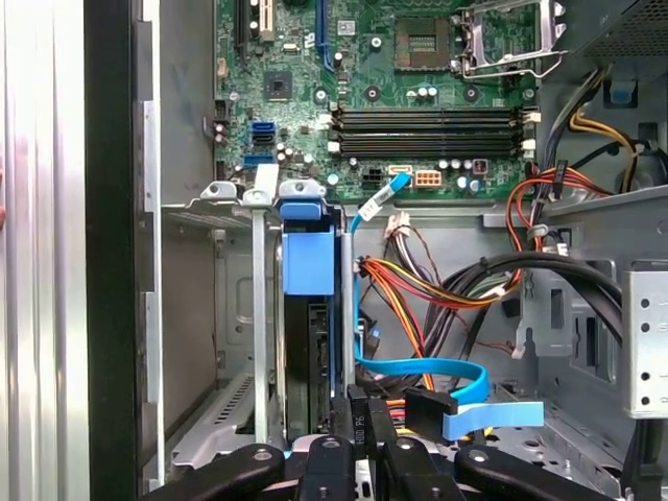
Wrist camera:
Operator: closer one? the surface at (664, 264) / the surface at (486, 209)
Format: JSON
Robot: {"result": "surface at (664, 264)"}
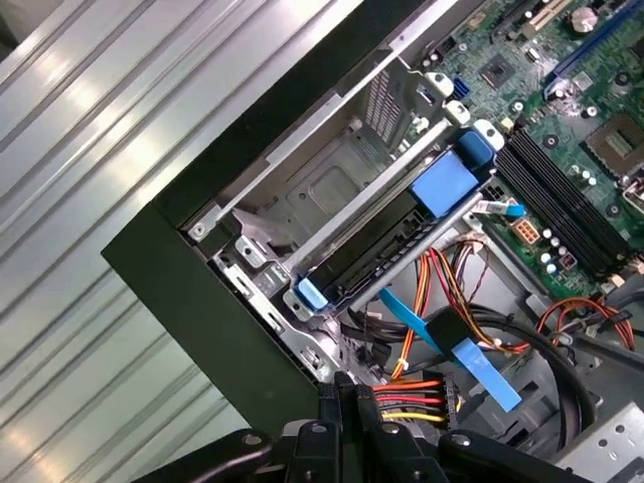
Operator: closer one? the surface at (36, 448) / the surface at (313, 383)
Format: JSON
Robot: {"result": "surface at (313, 383)"}
